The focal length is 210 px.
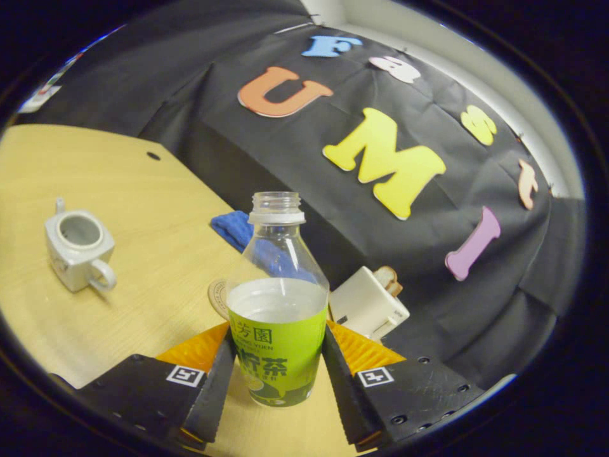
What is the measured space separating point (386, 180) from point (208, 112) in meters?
0.692

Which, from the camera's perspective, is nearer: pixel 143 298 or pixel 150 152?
pixel 143 298

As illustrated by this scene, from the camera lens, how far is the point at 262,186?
23.09 inches

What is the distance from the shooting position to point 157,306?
0.164 meters

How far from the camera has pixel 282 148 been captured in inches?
22.78

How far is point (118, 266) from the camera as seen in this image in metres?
0.160

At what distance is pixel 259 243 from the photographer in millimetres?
108

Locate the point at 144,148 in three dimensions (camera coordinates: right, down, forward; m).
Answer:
(-0.553, -0.330, 0.495)

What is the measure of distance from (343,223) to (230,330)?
1.641ft

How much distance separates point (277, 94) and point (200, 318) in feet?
2.539

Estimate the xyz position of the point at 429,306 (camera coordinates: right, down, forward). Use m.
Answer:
(0.445, 0.301, 0.562)

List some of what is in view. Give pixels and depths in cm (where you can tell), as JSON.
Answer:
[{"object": "round coaster", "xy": [217, 294], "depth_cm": 25.2}, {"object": "white teapot", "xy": [78, 251]}, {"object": "water bottle", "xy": [276, 317]}]

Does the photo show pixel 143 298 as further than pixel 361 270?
No

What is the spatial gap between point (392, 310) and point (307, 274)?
342 millimetres

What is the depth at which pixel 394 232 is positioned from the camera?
566 millimetres

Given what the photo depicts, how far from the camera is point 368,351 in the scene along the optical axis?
8.9cm

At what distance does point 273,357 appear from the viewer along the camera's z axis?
0.089 metres

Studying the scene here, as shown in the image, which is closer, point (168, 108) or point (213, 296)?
point (213, 296)
